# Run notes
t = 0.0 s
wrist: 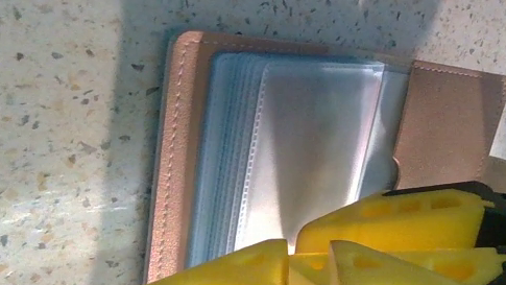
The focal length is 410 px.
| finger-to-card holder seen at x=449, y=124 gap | 11.8 centimetres |
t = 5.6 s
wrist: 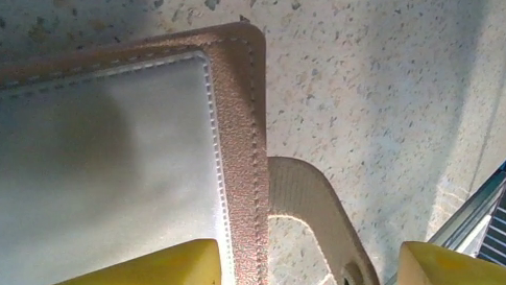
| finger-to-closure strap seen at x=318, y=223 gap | 1.6 centimetres |
